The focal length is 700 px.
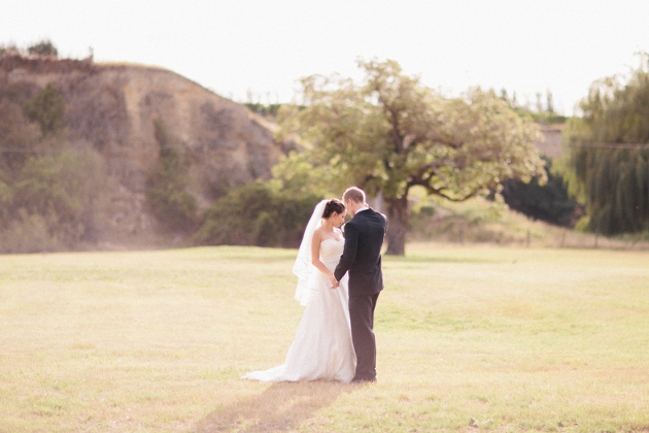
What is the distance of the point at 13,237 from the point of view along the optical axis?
47.9 metres

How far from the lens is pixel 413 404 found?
24.3 feet

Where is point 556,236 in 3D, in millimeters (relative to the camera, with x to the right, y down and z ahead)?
(17244, 1493, 51192)

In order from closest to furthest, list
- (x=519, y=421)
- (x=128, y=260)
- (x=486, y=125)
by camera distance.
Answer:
(x=519, y=421) → (x=128, y=260) → (x=486, y=125)

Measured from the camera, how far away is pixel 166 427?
6.65m

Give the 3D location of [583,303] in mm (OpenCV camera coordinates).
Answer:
(6579, 2211, 17525)

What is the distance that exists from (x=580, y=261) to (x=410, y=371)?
78.9 ft

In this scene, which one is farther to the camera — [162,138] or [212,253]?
[162,138]

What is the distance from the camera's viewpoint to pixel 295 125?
36.3 m

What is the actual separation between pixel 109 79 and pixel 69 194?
33.3 feet

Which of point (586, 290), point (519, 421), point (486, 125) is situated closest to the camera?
point (519, 421)

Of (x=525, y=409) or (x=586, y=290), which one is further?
(x=586, y=290)

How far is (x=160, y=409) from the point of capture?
713cm

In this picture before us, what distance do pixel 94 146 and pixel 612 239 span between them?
37962 mm

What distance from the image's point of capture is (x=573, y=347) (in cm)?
1269

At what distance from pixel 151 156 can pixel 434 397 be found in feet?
163

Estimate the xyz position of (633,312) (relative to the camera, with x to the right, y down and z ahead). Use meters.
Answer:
(7.37, 2.30, 16.45)

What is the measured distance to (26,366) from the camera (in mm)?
9609

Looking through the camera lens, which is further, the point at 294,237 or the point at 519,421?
the point at 294,237

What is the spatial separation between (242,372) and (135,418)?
2437mm

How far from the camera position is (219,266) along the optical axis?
86.2ft

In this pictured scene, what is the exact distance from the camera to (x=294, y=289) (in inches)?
792

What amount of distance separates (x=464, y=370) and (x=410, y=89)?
2608cm
